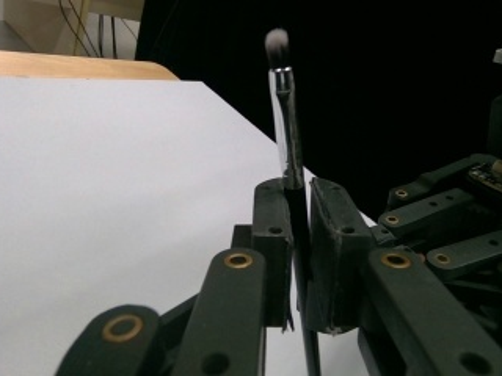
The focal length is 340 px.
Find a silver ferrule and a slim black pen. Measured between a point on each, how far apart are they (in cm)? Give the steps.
Silver ferrule: pixel (281, 77), depth ≈ 8.5 cm
Slim black pen: pixel (276, 43), depth ≈ 8.2 cm
Gap in the image plane ≈ 0.8 cm
Depth gap = 8.5 - 8.2 = 0.3 cm
Distance = sqrt(gap in the image plane^2 + depth gap^2) = sqrt(0.8^2 + 0.3^2) = 0.9 cm
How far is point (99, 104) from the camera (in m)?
0.384
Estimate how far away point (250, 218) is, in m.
0.349
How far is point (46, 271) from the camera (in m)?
0.214
